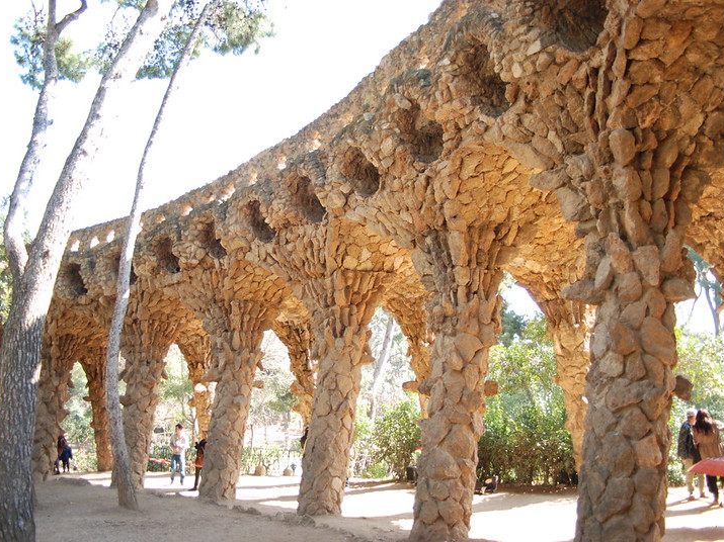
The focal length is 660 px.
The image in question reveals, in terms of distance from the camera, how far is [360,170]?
8414mm

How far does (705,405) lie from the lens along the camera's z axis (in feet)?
70.9

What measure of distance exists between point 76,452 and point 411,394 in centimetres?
1806

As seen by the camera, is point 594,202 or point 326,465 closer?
point 594,202

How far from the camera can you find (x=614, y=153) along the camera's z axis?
4674 mm

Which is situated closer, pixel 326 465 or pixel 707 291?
pixel 326 465

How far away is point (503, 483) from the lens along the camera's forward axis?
12.7 m

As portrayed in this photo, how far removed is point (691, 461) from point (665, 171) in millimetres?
5096

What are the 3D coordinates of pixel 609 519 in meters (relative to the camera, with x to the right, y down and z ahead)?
(1.56, 1.57, 4.18)

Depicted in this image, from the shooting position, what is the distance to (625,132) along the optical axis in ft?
15.1

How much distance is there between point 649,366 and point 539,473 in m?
8.76

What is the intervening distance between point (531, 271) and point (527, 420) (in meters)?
3.83

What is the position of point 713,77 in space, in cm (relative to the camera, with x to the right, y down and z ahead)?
(245, -135, 462)

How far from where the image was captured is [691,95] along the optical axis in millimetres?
4658

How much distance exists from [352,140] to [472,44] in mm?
2094

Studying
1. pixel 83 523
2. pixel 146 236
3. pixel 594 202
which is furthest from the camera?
pixel 146 236

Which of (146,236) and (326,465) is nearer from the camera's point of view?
(326,465)

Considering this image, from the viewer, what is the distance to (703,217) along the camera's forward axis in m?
7.20

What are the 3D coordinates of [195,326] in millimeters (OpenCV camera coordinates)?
(-3831, 1274, 15284)

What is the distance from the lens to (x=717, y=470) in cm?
614

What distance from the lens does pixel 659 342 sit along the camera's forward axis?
4.36 m

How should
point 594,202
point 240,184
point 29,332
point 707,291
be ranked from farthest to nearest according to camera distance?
point 707,291, point 240,184, point 29,332, point 594,202

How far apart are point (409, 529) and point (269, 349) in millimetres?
17961
